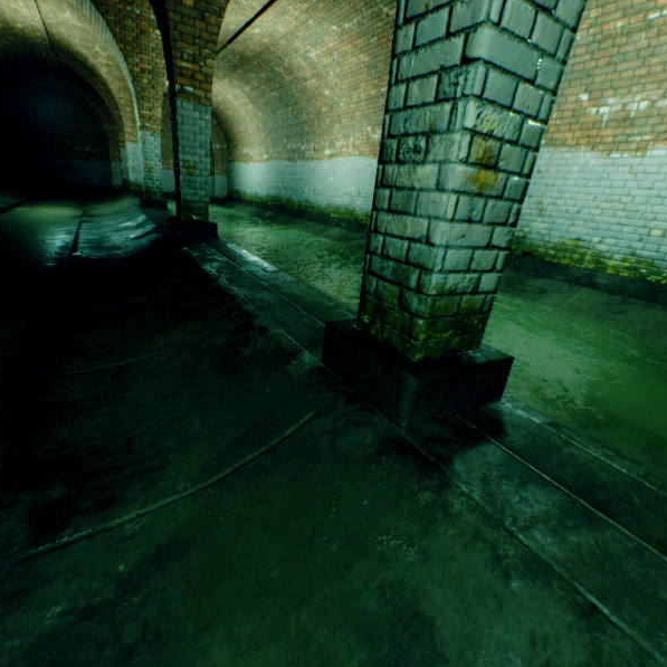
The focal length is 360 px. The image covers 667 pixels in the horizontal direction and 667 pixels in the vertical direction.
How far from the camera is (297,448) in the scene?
4.72ft

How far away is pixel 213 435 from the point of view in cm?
161

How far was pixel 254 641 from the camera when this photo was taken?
3.07ft

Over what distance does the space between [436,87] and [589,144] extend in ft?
17.7

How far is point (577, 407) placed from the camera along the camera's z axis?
98.5 inches

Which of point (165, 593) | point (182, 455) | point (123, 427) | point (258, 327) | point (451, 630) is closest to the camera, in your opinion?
point (451, 630)

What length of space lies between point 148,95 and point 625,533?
10957 mm

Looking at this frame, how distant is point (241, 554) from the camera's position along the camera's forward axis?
114 centimetres

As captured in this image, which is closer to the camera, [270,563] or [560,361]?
[270,563]

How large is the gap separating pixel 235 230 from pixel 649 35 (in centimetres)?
941

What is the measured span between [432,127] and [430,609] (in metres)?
1.46

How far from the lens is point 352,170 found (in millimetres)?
9765

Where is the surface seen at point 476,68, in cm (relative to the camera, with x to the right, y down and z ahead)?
(43, -81, 109)

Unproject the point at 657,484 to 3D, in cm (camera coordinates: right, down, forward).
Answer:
(114, 53, 130)

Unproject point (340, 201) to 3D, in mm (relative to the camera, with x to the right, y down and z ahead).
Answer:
(177, -3859, 10419)

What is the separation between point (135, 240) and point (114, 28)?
208 inches

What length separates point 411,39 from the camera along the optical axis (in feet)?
4.21

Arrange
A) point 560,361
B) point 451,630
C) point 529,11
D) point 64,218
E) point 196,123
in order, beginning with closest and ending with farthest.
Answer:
point 451,630, point 529,11, point 560,361, point 196,123, point 64,218

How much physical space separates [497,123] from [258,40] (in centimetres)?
1042

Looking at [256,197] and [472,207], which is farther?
[256,197]

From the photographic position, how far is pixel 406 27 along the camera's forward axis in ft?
4.26

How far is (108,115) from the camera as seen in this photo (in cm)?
1542

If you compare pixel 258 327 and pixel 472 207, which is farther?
pixel 258 327
